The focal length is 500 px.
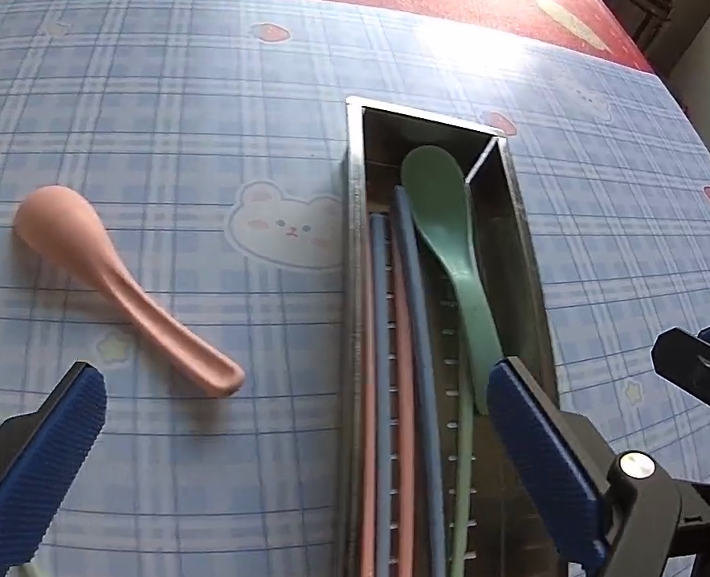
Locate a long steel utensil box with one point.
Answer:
[534, 253]

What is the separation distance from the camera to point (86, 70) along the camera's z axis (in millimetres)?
261

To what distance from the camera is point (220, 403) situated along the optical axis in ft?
0.661

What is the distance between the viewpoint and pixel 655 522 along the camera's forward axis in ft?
0.199

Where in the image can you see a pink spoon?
(119, 285)

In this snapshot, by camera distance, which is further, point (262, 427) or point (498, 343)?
point (498, 343)

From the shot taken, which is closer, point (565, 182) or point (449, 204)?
point (449, 204)

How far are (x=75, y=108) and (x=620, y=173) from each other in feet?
1.336

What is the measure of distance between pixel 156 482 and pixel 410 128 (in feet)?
0.716

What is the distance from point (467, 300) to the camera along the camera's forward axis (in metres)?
0.237

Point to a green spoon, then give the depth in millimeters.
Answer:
(446, 221), 264 millimeters

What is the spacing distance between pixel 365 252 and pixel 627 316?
0.198 m

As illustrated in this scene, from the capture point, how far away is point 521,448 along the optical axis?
0.098 meters

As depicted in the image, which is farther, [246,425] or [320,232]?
[320,232]

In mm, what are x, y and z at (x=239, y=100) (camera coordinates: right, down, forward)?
(-70, -115, 283)

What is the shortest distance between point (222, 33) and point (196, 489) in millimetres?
295

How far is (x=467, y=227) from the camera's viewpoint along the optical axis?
0.859ft

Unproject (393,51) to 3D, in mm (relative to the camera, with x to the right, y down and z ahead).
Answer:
(33, -179, 348)

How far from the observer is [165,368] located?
0.201 m

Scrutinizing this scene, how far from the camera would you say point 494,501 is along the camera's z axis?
21.3 cm
